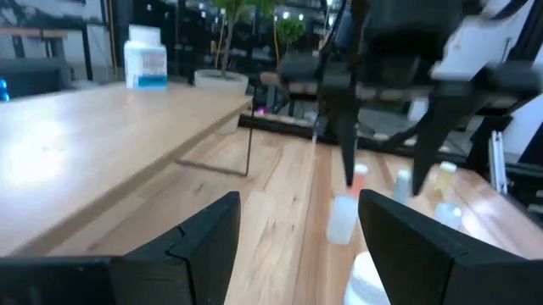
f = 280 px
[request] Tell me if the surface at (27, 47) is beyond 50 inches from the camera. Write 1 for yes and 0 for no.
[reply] 1
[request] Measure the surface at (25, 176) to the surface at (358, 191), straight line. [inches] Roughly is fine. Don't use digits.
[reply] nineteen inches
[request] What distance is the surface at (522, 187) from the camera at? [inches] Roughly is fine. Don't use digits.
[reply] twenty-seven inches
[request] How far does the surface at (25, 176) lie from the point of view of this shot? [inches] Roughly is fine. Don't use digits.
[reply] six inches
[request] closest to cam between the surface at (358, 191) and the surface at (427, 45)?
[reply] the surface at (427, 45)
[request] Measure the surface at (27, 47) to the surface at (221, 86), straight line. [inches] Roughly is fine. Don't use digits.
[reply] one hundred thirty-three inches
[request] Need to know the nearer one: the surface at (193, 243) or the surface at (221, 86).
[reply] the surface at (193, 243)
